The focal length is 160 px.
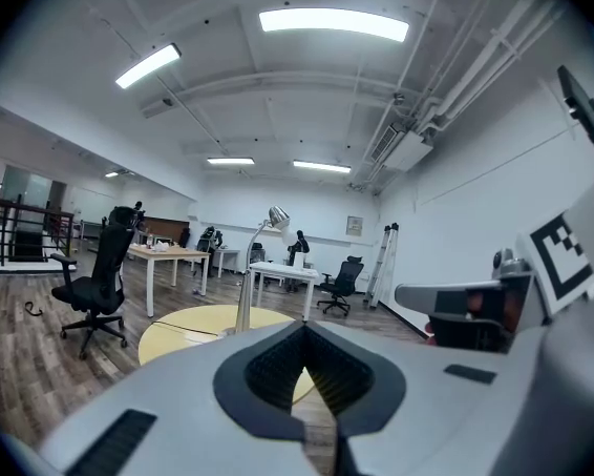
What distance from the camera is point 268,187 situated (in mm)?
4868

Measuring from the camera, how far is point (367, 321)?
2.439m

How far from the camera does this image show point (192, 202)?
5076 mm

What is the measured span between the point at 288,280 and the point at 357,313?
186.2 centimetres

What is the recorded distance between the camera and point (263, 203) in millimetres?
4826

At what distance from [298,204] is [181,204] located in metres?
4.296

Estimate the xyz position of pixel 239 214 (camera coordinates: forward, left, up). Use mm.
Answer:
(4866, 1818, 737)

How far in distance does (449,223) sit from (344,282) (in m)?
2.071

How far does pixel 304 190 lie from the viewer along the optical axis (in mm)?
4738

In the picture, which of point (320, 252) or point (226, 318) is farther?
point (320, 252)

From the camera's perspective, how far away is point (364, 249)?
437.5 centimetres

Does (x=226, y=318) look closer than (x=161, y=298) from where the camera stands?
Yes

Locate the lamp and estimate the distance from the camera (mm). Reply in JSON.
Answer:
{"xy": [248, 283], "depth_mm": 454}

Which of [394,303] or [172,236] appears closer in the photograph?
[394,303]

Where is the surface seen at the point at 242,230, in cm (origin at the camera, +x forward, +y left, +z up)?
(485.5, 170.2, 23.4)

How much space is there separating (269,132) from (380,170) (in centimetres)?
275.4

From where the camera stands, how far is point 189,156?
4.016 meters

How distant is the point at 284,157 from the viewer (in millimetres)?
3957
